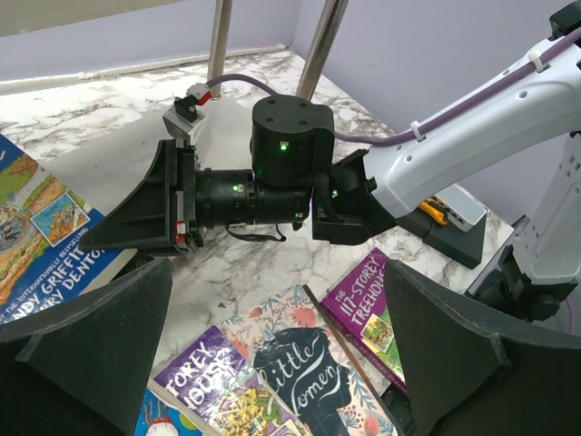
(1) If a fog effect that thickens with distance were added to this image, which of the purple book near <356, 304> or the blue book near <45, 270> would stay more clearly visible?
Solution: The blue book
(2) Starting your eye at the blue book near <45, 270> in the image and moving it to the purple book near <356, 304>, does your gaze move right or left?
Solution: Right
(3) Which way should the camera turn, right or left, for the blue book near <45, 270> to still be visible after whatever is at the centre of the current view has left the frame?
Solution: Left
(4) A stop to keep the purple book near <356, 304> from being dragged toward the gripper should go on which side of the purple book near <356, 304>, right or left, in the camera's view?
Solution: Left
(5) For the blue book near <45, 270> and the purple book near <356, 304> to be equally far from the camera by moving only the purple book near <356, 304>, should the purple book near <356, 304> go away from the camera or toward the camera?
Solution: Toward the camera
